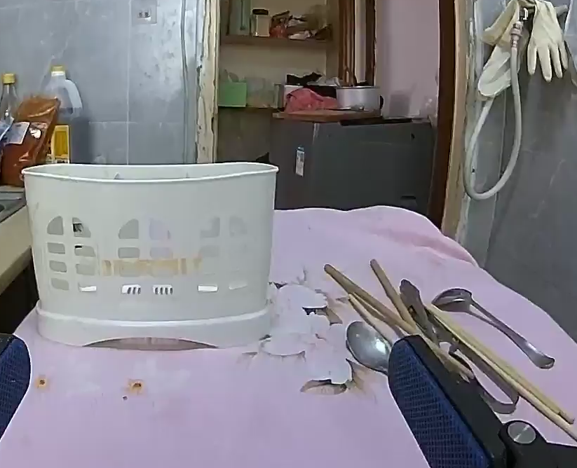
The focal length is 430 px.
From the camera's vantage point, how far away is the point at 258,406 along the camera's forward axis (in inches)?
9.70

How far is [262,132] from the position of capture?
2276 millimetres

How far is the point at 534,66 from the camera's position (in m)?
0.811

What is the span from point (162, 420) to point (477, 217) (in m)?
1.134

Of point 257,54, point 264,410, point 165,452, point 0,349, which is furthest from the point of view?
point 257,54

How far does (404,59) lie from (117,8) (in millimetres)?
1299

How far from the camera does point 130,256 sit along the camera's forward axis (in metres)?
0.272

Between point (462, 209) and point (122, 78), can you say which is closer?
point (122, 78)

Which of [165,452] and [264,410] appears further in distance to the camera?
[264,410]

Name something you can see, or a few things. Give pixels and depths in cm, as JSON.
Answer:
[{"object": "white plastic utensil holder", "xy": [152, 249], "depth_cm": 27.4}]

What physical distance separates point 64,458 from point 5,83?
0.911 metres

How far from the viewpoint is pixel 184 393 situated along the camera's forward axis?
9.89 inches

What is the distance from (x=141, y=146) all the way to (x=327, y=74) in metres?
1.632

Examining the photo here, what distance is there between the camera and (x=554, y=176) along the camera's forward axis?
91.3 cm

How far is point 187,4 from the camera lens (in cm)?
85.5

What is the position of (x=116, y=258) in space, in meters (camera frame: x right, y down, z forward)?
(-0.114, 0.017, 0.271)

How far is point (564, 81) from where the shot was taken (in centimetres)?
83.7

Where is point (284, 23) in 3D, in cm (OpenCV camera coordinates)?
(1.4, -112.2, 212.0)
